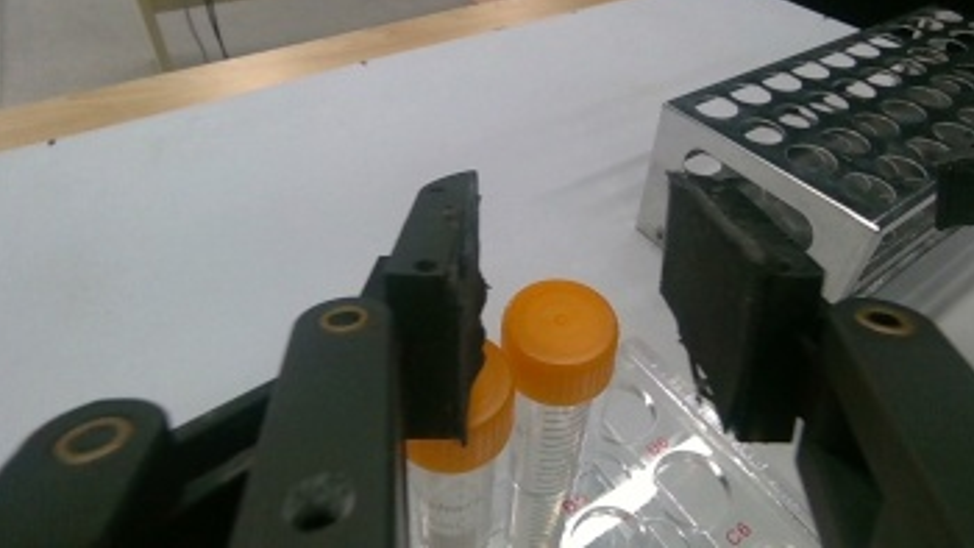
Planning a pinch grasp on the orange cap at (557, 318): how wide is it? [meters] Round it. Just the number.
0.02
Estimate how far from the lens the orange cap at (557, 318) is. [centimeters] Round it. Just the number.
11
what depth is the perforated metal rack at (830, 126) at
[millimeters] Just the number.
251
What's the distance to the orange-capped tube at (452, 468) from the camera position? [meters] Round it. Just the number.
0.09
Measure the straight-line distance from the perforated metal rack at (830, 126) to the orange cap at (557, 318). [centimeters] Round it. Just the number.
20
